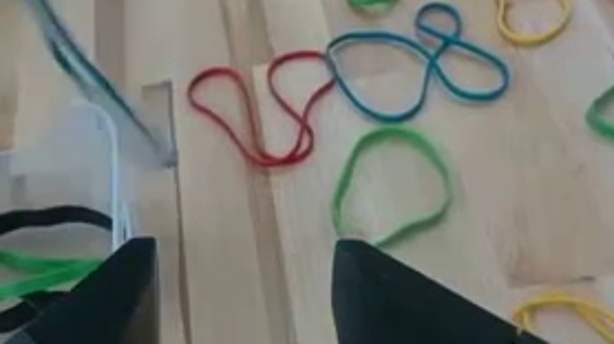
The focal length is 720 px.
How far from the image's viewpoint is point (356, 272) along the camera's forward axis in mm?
97

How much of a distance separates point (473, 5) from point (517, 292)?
0.162 metres

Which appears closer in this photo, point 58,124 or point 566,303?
point 566,303

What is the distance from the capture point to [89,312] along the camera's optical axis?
0.077 meters

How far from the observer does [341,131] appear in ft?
1.166

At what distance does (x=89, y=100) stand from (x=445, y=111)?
182mm

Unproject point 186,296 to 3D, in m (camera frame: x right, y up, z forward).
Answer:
(-0.053, -0.055, 0.312)

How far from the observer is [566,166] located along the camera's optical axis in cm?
33.9

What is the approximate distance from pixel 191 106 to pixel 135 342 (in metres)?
0.296

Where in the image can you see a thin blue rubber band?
(49, 23)

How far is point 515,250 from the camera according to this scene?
31.8cm

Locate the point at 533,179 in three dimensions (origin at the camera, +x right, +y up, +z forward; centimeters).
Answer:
(9.7, -0.3, 33.6)

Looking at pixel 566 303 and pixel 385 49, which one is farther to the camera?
pixel 385 49

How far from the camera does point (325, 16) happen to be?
1.304 feet

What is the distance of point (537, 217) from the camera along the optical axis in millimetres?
326

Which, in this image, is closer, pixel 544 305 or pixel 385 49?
pixel 544 305

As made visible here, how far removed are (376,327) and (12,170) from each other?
1.006ft

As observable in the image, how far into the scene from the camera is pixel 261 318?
305 mm
